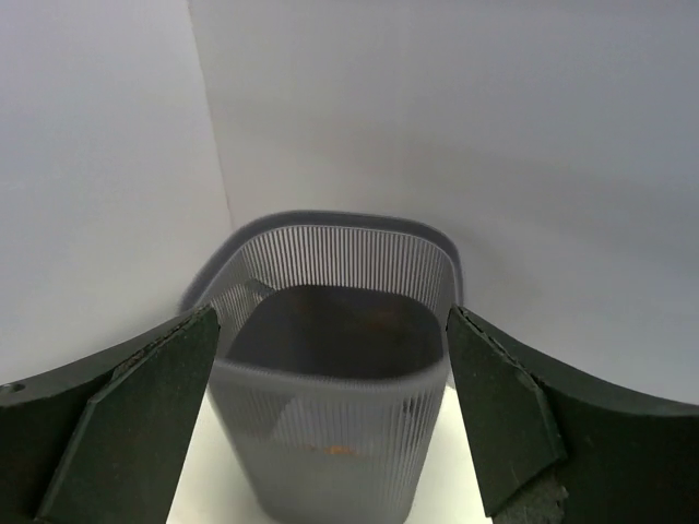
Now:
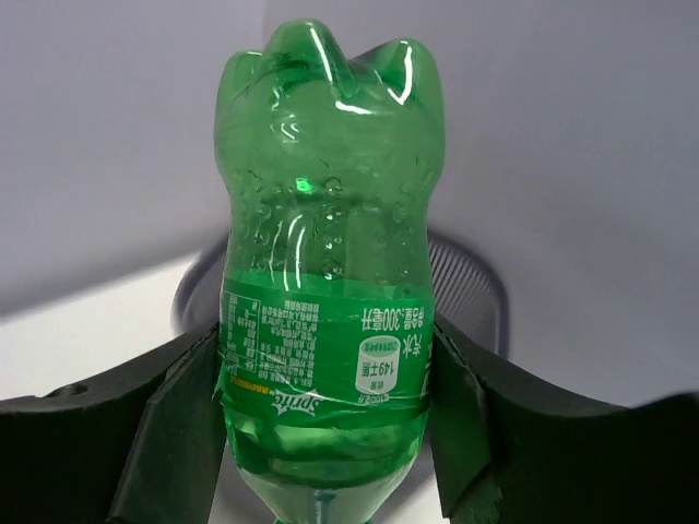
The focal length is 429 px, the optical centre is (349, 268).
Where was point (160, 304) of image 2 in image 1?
hidden
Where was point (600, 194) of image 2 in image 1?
[507, 154]
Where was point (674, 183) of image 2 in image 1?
[556, 128]
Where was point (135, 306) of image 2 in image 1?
hidden
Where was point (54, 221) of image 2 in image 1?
[59, 314]
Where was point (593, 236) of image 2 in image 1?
[514, 190]
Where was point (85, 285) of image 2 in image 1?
hidden
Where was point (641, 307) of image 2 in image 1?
[572, 237]
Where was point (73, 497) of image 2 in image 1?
on the gripper
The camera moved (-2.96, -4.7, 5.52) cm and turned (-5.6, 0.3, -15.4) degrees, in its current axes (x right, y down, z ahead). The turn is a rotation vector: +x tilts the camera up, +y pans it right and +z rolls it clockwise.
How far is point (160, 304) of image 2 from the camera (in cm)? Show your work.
In image 1: hidden, so can't triangulate
Estimated depth ≈ 65.3 cm
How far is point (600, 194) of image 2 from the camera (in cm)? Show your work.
In image 1: (507, 154)
Lens distortion: small
Corrected for the turn = (507, 154) rotated by (5.6, -0.3, 15.4) degrees = (539, 156)
Parallax in x = 539 - 600 = -61 px
Pixels from centre = 539 - 349 = 190 px
Depth = (focal length · move right - pixels from centre · move ahead) / parallax = (429 · (-2.96) - 190 · 5.52) / (-61) = (-1269.84 - 1048.8) / (-61) = -2318.64 / (-61) = 38.0 cm
